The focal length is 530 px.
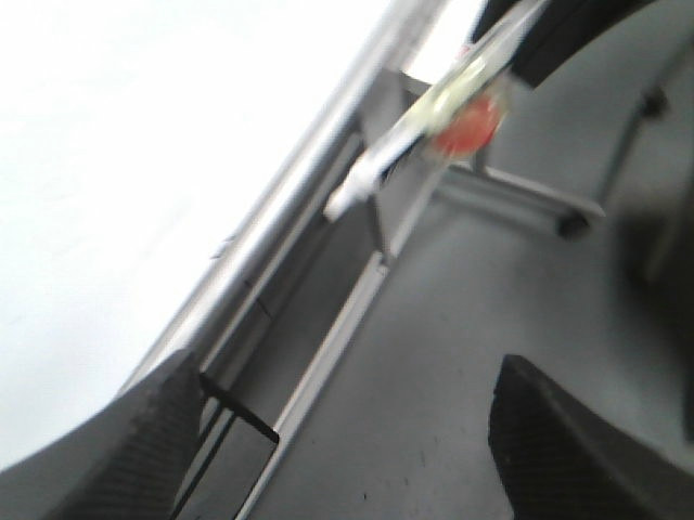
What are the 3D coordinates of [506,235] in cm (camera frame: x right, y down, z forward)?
(37.4, -0.7, 125.8)

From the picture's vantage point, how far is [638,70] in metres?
1.448

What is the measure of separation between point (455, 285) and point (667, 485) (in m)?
1.163

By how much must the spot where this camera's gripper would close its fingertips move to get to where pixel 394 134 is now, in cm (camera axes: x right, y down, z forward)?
(1.9, -7.4, 9.4)

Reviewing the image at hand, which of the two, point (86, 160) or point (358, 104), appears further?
point (358, 104)

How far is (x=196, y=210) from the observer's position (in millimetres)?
358

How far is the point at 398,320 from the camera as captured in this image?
118.6cm

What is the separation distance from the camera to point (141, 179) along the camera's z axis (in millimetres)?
332

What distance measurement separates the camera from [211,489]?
55.4 centimetres

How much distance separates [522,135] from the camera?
1.396 meters

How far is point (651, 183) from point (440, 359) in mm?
663

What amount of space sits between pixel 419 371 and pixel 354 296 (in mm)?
439

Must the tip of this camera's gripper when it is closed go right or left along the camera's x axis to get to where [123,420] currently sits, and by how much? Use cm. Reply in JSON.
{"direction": "left", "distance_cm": 3.4}

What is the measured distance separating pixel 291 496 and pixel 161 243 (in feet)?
2.771

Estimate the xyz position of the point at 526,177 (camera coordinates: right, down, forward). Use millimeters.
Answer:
(442, -152, 1328)

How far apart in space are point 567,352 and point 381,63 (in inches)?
33.82

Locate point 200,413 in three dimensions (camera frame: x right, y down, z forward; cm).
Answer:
(-3.1, 3.6, 11.2)

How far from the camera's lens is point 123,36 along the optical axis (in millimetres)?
319

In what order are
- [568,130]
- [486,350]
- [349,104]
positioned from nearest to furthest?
[349,104] < [486,350] < [568,130]

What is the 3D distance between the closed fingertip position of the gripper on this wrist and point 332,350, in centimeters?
63.5

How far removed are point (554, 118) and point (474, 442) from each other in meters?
0.854

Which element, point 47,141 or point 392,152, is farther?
point 47,141

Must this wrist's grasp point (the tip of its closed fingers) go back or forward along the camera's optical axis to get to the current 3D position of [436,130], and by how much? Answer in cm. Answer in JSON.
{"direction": "forward", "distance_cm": 9.4}

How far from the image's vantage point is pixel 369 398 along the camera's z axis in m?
1.109

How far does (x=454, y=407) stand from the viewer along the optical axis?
1.076 m

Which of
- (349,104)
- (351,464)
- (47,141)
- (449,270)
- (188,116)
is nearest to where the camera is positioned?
(47,141)

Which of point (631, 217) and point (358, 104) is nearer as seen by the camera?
point (358, 104)
